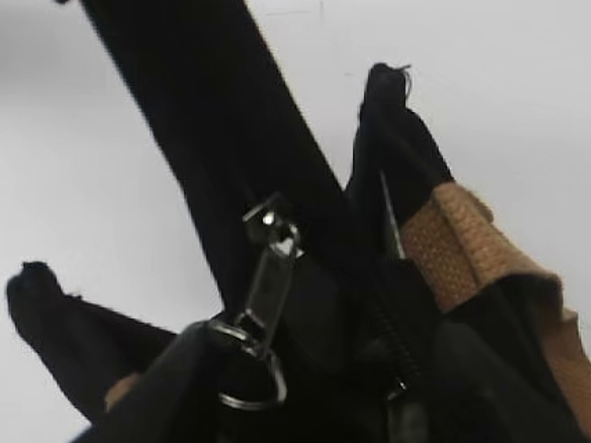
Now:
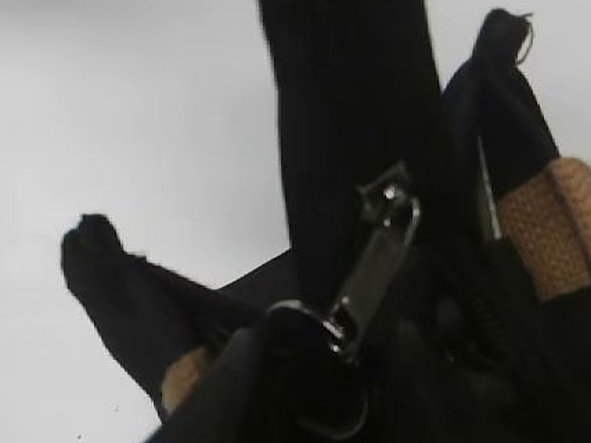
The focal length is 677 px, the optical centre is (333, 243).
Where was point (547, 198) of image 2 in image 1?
[437, 221]
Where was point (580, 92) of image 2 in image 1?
[512, 131]
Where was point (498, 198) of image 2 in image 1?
[401, 226]
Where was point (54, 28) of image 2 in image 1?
[15, 104]
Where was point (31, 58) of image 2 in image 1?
out of view
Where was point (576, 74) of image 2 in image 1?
[507, 115]
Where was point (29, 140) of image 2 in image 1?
out of view
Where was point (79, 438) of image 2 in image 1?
out of view
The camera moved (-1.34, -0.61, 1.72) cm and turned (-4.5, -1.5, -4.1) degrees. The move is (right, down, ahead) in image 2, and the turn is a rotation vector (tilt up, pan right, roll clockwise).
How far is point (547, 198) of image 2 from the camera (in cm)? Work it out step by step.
In image 1: (437, 221)
Lens distortion: small
Without the rotation = (437, 221) rotated by (4.5, 1.5, 4.1) degrees = (459, 176)
Parallax in x = 459 − 547 = -88 px
Pixels from centre = 459 − 333 = 126 px
Depth = (focal length × move right − pixels from centre × move ahead) / parallax = (677 × (-1.34) − 126 × 1.72) / (-88) = (-907.18 − 216.72) / (-88) = -1123.9 / (-88) = 12.8 cm
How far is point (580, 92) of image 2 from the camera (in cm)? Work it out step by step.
In image 1: (512, 131)
Lens distortion: small
Without the rotation = (512, 131) rotated by (4.5, 1.5, 4.1) degrees = (544, 89)
Parallax in x = 544 − 580 = -36 px
Pixels from centre = 544 − 333 = 211 px
Depth = (focal length × move right − pixels from centre × move ahead) / parallax = (677 × (-1.34) − 211 × 1.72) / (-36) = (-907.18 − 362.92) / (-36) = -1270.1 / (-36) = 35.3 cm
